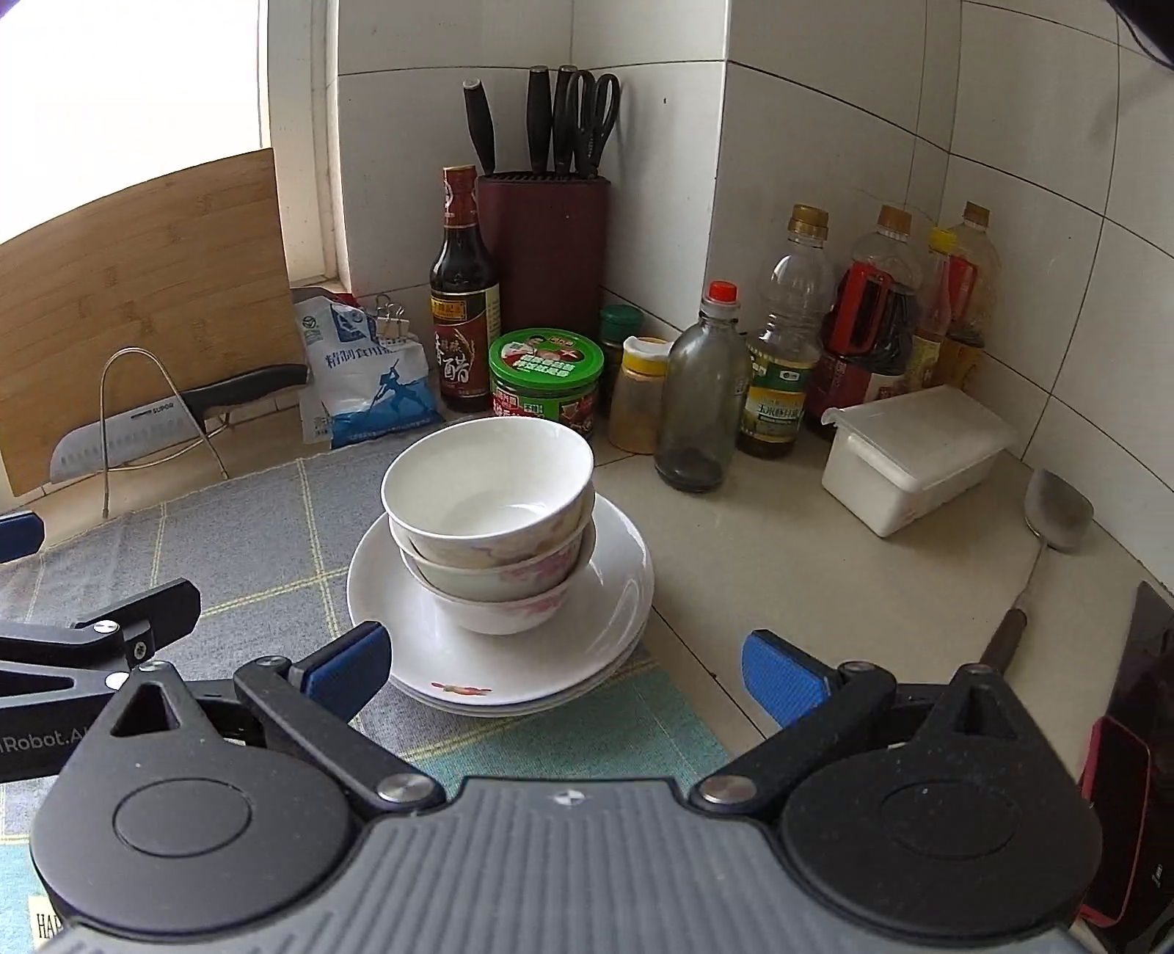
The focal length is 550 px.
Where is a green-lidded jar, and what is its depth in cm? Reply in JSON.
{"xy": [547, 382], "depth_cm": 44.1}
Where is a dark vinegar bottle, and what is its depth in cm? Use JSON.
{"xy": [464, 294], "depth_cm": 46.2}
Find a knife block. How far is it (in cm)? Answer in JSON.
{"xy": [544, 235], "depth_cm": 47.3}
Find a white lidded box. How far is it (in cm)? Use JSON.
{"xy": [918, 456], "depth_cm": 38.1}
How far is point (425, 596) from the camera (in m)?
0.340
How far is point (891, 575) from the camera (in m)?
0.385
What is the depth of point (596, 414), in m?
0.538
